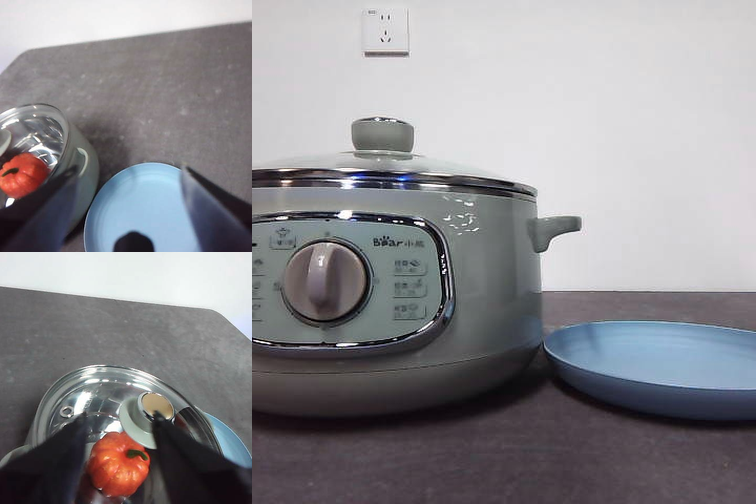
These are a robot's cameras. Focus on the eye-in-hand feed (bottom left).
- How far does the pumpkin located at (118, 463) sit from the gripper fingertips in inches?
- 7.8 in
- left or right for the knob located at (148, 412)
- right
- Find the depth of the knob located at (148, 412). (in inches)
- 10.7 in
